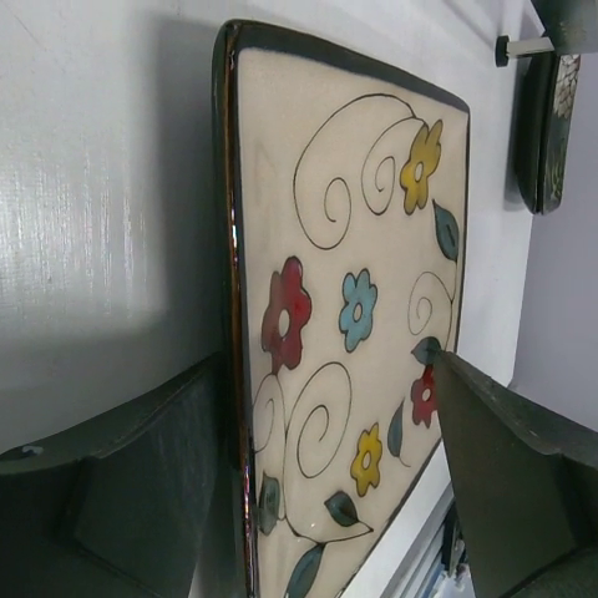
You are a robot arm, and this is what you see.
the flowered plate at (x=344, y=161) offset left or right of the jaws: Right by 5 millimeters
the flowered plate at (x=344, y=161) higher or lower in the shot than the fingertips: Higher
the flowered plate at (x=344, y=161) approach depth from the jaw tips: 68 millimeters
